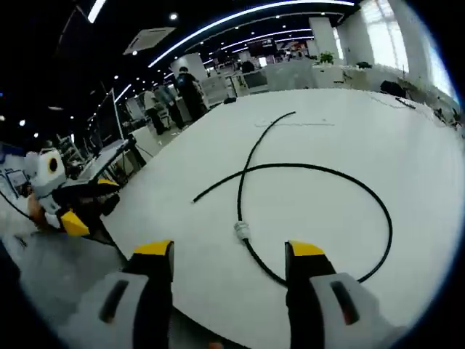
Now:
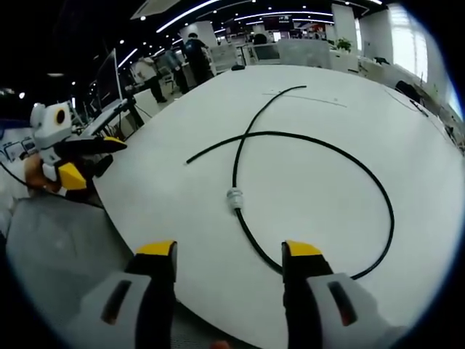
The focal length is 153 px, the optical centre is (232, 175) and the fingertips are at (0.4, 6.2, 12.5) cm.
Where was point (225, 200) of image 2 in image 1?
[233, 232]
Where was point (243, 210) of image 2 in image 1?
[251, 240]
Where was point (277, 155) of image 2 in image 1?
[277, 186]
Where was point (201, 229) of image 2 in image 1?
[212, 259]
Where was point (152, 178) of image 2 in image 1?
[160, 216]
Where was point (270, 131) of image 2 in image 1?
[268, 163]
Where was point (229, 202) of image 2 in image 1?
[237, 234]
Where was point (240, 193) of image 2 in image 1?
[246, 225]
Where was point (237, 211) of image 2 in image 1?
[246, 241]
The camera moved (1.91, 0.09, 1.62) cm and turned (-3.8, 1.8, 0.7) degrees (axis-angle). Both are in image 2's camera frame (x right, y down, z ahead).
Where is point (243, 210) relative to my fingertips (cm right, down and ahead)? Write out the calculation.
Match in image 1: (251, 240)
Lens distortion: too large to triangulate
Depth by eye ≈ 21.1 cm
Right of the camera ≈ 1.6 cm
Down from the camera ≈ 5.0 cm
From the fingertips = (right, down, depth) − fingertips = (1.6, 5.0, 21.1) − (0.4, 6.2, 12.5) = (1.2, -1.2, 8.6) cm
Between the fingers? no
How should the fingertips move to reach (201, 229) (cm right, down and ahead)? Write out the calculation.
Match in image 1: (212, 259)
Lens distortion: too large to triangulate
Depth by eye ≈ 20.6 cm
Right of the camera ≈ -4.5 cm
Down from the camera ≈ 7.7 cm
From the fingertips = (right, down, depth) − fingertips = (-4.5, 7.7, 20.6) − (0.4, 6.2, 12.5) = (-4.9, 1.5, 8.1) cm
Between the fingers? no
